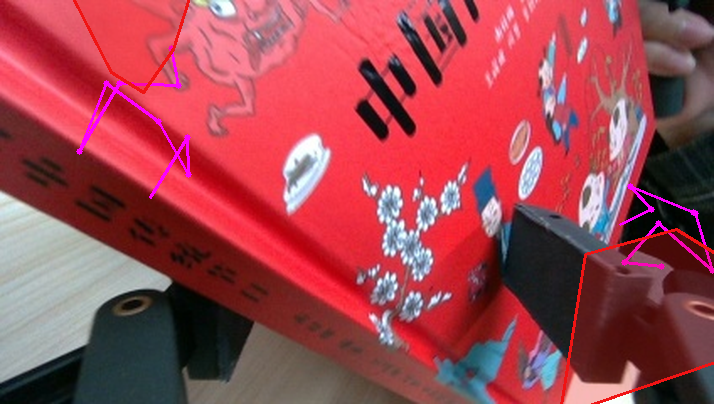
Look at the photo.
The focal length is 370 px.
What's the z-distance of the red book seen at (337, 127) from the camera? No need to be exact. Roughly 69 millimeters.
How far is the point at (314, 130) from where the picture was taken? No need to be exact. Roughly 66 millimeters from the viewpoint.
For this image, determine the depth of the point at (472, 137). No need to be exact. Roughly 92 millimeters from the viewpoint.
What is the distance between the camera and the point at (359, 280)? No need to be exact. It's 73 millimeters away.
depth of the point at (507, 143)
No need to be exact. Around 108 millimeters.
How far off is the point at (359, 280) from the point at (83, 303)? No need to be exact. Around 167 millimeters.
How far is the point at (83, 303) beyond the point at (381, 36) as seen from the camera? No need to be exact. The point at (83, 303) is farther by 99 millimeters.
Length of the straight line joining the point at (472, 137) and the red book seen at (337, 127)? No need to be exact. Around 41 millimeters, point to point.
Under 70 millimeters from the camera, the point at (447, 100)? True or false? False
